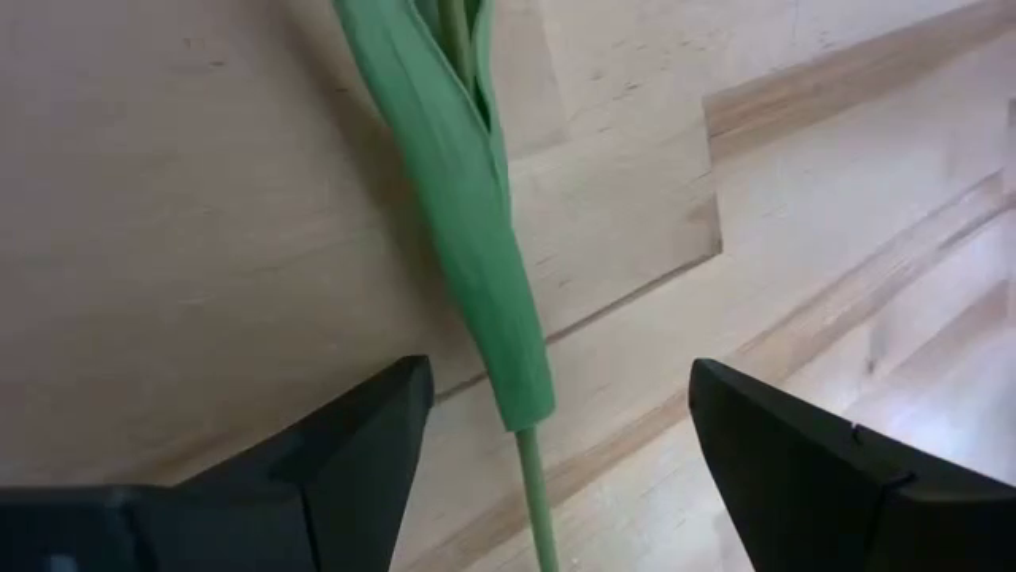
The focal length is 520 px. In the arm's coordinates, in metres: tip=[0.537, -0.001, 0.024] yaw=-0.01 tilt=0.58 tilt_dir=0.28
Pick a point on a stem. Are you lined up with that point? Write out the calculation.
Stem: pixel (527, 442)
Going straight down, the gripper lands at: (560, 380)
Gap right in the picture ≈ -0.006 m
Gap up in the picture ≈ -0.014 m
Picture right, in the arm's axes = (cos(yaw), sin(yaw)) = (cos(-0.01), sin(-0.01)) = (1.000, -0.010)
Picture up, in the arm's axes = (-sin(yaw), cos(yaw)) = (0.010, 1.000)
Move = gap right · picture right + gap up · picture up = -0.006 · (1.000, -0.010) + (-0.014) · (0.010, 1.000) = (-0.006, -0.014) m
Goal = tip + move = (0.537, -0.001) + (-0.006, -0.014) = (0.531, -0.015) m
Distance to move = √((-0.006)² + (-0.014)²) = 0.015 m
Lined up (within 0.02 m)? 0.015 < 0.02, so yes
